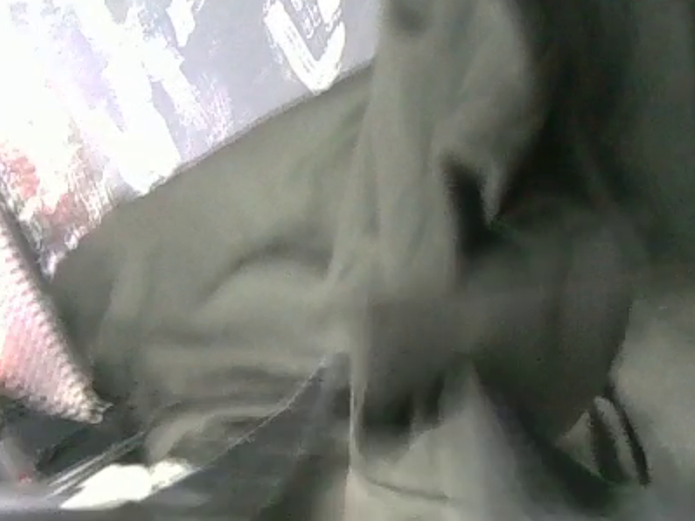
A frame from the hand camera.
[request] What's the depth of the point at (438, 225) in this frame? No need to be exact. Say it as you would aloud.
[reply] Eighteen centimetres
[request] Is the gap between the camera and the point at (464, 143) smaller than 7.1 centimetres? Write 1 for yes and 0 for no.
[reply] 0
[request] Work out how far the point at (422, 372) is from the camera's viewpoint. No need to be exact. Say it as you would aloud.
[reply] Fourteen centimetres
